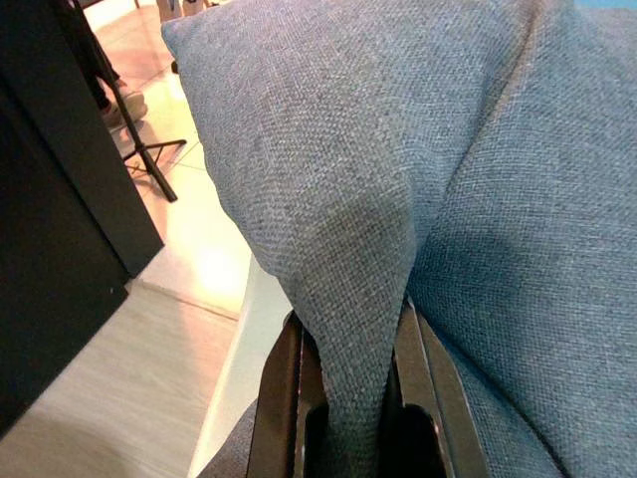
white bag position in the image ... white bag not found
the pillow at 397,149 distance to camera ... 8 cm
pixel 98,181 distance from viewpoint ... 86 cm
